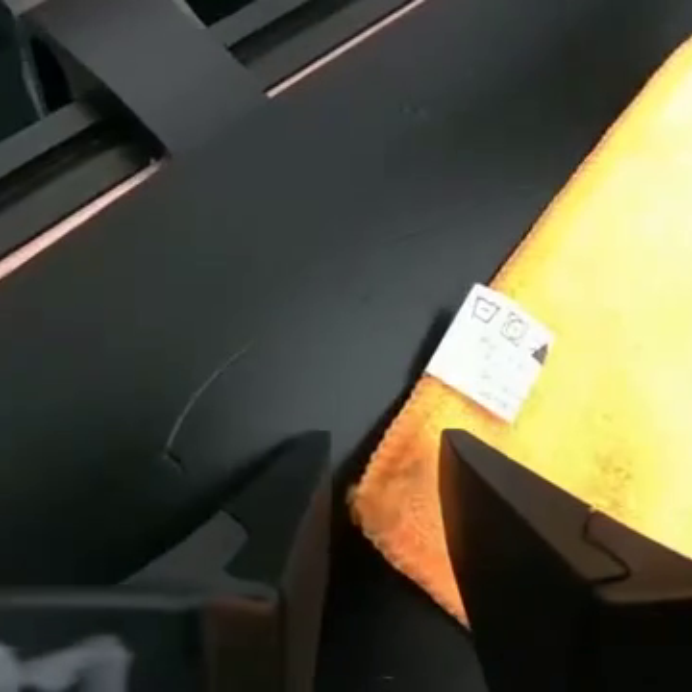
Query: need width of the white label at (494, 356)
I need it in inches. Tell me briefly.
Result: A gripper closing on the white label at (494, 356) needs an opening of about 0.8in.
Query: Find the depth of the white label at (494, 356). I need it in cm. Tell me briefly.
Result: In camera coordinates, the white label at (494, 356) has a depth of 12.2cm.
